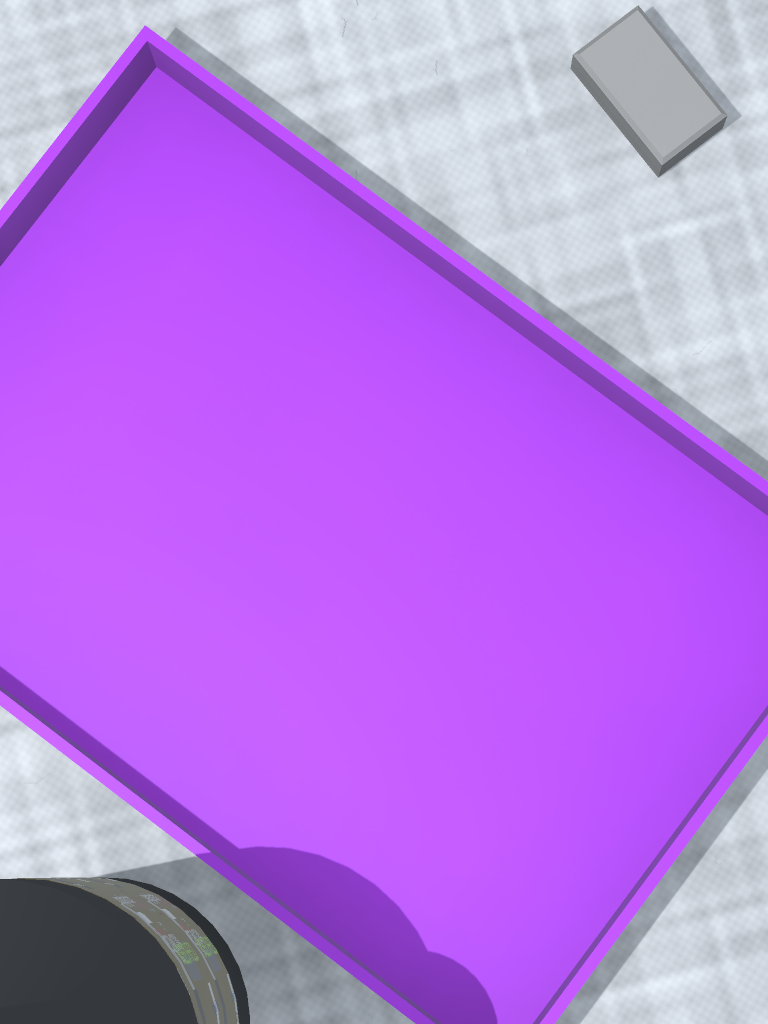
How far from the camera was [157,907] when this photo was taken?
0.656 meters

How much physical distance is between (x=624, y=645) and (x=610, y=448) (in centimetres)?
5.3

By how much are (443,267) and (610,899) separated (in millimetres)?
171

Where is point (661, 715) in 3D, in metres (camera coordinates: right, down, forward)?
(0.073, 0.053, 0.739)

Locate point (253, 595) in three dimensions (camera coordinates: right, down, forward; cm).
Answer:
(-3.5, 2.2, 74.5)

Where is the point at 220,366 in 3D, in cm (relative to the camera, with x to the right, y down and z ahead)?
(-4.4, -3.9, 75.3)

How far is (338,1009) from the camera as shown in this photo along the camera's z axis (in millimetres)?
734

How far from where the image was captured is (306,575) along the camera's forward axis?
745 millimetres

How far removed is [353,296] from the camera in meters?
0.755

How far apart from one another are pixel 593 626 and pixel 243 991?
132 mm

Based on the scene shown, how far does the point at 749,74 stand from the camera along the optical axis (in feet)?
2.505

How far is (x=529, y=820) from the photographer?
28.98 inches

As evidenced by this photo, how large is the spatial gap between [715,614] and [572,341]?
82 millimetres

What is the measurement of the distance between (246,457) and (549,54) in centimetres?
13.8

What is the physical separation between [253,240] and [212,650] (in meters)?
0.111

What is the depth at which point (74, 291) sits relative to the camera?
0.757 meters

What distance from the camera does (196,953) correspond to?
64.4 centimetres

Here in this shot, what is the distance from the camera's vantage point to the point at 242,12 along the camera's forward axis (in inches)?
30.26
